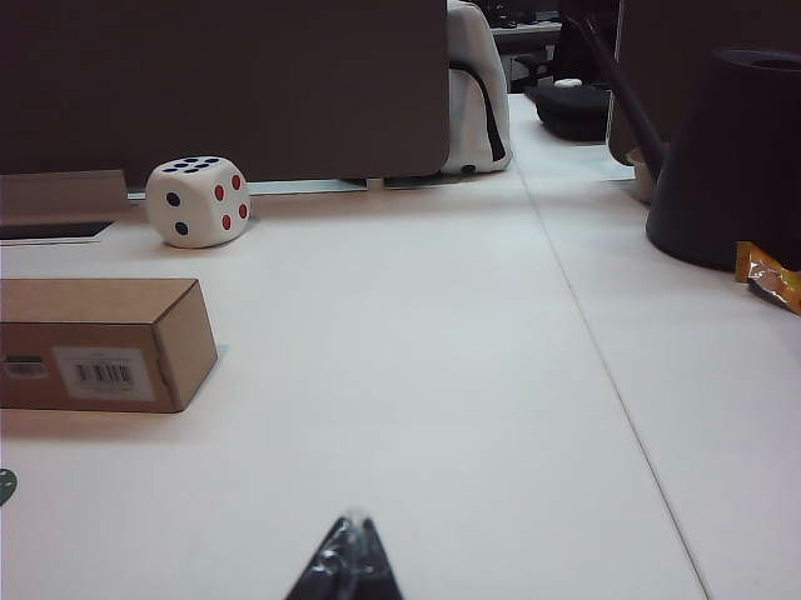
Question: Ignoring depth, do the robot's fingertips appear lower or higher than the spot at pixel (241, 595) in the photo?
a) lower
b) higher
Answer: b

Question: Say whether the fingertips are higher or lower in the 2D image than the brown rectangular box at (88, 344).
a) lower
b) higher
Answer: a

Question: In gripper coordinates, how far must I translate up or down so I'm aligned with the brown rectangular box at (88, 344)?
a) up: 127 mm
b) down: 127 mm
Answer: b

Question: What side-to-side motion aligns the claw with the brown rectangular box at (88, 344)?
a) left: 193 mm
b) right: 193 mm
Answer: a

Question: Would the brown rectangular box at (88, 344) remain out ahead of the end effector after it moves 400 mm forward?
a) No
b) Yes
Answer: a

